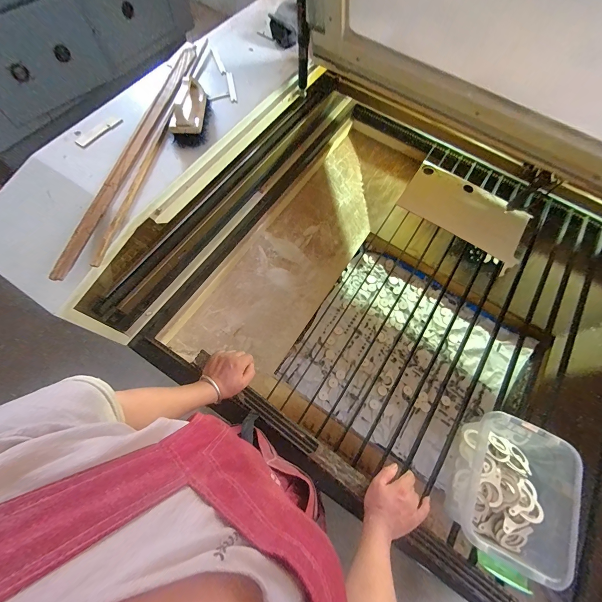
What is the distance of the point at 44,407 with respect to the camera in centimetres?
26.3

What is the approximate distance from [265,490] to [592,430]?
837 mm

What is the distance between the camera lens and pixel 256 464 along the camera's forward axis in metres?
0.33

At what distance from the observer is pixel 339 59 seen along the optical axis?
0.65 m

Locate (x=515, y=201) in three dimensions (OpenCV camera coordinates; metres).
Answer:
(0.626, -0.289, 0.827)

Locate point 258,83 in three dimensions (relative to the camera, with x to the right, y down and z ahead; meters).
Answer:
(-0.093, -0.473, 0.615)

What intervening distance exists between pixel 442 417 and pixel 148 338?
0.91 metres

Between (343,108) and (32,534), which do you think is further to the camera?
(343,108)

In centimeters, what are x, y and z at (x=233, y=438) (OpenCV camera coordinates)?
(-8.0, 16.3, 33.5)

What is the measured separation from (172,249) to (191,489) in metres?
0.54

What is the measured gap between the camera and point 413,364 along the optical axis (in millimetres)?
973

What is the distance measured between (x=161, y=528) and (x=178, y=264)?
585 mm

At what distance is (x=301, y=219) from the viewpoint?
3.128 ft

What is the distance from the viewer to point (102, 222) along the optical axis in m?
0.47

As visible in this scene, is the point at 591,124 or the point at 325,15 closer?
the point at 325,15

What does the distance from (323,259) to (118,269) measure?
0.61 metres

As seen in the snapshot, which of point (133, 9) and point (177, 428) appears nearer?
point (177, 428)

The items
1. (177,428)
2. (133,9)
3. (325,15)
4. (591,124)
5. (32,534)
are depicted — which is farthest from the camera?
(133,9)

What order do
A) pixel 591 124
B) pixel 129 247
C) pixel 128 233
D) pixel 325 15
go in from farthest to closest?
pixel 591 124 > pixel 129 247 > pixel 325 15 > pixel 128 233

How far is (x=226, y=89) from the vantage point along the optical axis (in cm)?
59.7

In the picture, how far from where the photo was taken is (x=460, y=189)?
0.91 m

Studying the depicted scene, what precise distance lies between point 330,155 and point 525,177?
1.941 ft

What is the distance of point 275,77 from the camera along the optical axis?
0.63 meters
